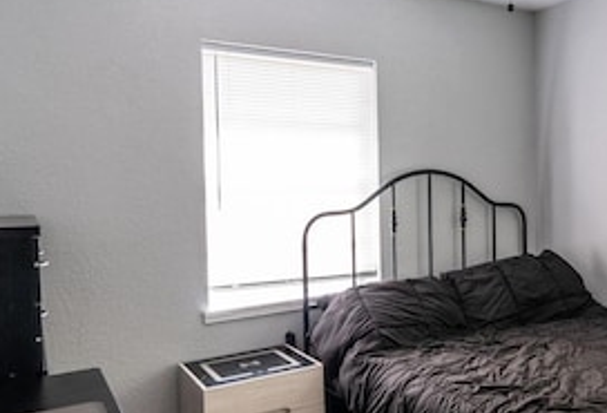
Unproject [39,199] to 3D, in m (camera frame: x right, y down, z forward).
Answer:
(-0.97, -0.03, 2.64)

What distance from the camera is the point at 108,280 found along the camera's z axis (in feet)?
8.96

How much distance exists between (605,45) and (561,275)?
1.37 metres

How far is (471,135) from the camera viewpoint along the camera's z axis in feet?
11.4

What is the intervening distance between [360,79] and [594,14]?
57.2 inches

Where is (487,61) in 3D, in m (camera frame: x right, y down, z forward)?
(1.15, -0.90, 3.51)

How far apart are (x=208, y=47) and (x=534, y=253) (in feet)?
7.40

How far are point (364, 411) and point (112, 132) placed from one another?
5.14 ft

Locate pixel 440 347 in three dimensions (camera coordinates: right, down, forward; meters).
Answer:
(0.65, 0.65, 2.68)

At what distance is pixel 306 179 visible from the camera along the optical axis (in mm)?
3130

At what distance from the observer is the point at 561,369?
7.34 ft

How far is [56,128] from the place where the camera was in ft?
8.72

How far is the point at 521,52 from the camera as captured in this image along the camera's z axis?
11.9 feet

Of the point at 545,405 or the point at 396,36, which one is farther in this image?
the point at 396,36

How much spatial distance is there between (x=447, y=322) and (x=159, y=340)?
1.31 metres

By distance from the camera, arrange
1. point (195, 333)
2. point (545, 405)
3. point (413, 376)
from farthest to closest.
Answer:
1. point (195, 333)
2. point (413, 376)
3. point (545, 405)

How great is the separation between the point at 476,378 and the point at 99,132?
182 cm

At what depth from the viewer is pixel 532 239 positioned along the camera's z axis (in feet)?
12.1

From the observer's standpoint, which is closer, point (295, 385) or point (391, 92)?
point (295, 385)

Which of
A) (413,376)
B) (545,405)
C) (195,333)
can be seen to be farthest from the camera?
(195,333)

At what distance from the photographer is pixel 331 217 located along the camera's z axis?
10.5ft

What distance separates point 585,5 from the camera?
10.7 feet

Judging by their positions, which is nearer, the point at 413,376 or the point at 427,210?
the point at 413,376
